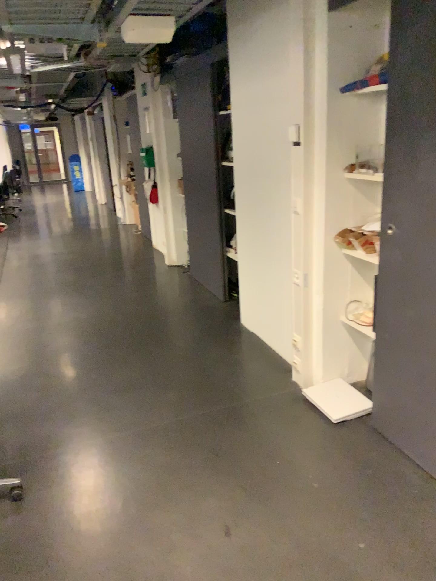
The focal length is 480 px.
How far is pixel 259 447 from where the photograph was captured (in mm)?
2400

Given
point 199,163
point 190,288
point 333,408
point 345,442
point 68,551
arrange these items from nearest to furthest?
point 68,551, point 345,442, point 333,408, point 199,163, point 190,288

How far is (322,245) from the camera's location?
2.64 metres

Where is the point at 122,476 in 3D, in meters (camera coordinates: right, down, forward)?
(-0.44, 0.90, 2.25)

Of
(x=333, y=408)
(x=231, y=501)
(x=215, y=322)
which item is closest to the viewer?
(x=231, y=501)

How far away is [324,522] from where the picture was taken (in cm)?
192

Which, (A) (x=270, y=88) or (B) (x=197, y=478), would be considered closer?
(B) (x=197, y=478)

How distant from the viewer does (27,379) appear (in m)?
3.22

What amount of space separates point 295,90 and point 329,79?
0.18 m

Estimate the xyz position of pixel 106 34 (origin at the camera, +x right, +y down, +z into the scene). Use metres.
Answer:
(-0.68, -1.54, 2.96)

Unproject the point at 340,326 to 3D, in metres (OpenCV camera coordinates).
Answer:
(0.71, 0.25, 2.79)

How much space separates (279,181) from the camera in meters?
3.08

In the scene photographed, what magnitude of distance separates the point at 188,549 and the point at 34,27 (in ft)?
9.31

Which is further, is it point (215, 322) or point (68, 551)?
point (215, 322)

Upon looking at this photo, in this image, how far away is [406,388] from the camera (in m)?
2.19

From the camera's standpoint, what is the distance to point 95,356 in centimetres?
349

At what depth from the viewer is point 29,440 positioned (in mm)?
2561

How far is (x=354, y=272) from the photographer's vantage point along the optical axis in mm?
2746

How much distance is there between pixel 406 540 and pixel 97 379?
2046 millimetres

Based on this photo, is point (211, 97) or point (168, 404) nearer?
point (168, 404)

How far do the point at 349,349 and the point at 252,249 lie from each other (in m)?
1.03

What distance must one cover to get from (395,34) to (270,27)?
109 cm

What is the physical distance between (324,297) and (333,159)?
76cm
